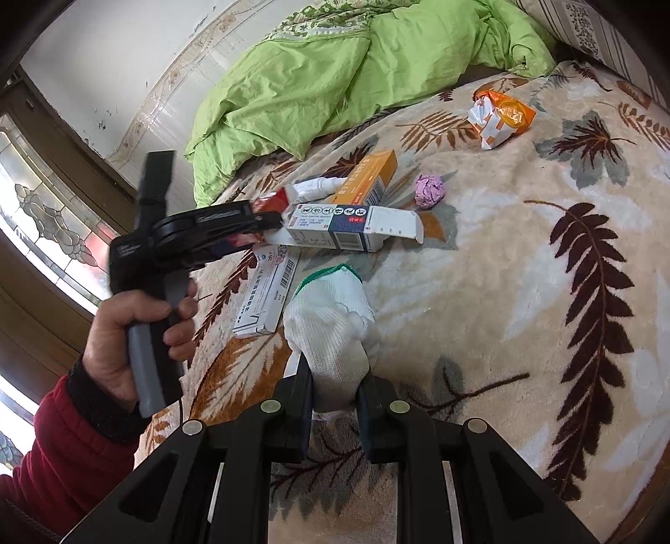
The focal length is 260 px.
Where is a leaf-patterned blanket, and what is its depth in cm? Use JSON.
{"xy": [523, 293], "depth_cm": 12.2}
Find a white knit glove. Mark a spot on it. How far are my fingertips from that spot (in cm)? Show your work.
Where the fingertips would meet: pixel (332, 359), depth ≈ 12.9 cm
White knit glove: pixel (330, 322), depth ≈ 10.9 cm
Ahead = object depth − fingertip depth = 10.9 − 12.9 = -2.0 cm
Right of the fingertips ≈ -0.1 cm
Down from the fingertips ≈ -2.2 cm
Total distance = √(ahead² + right² + down²) = √((-2.0)² + (-0.1)² + (-2.2)²) = 3.0 cm
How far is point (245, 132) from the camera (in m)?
0.48
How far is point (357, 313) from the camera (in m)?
0.12
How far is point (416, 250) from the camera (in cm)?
19.6
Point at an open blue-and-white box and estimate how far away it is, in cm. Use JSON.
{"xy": [344, 228], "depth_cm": 20.3}
